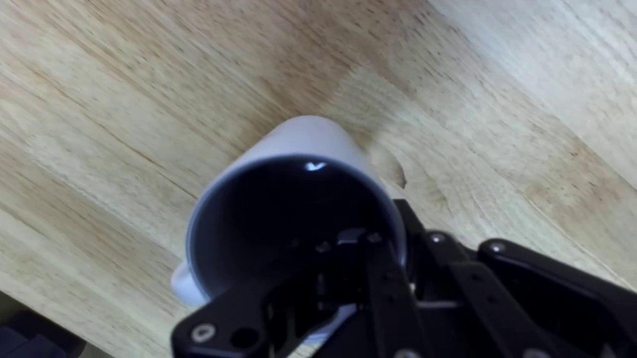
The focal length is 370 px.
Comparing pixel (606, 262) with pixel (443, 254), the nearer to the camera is pixel (443, 254).
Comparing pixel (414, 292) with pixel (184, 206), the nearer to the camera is pixel (414, 292).
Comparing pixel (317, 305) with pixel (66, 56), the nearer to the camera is pixel (317, 305).
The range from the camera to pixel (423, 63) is 23.9cm.
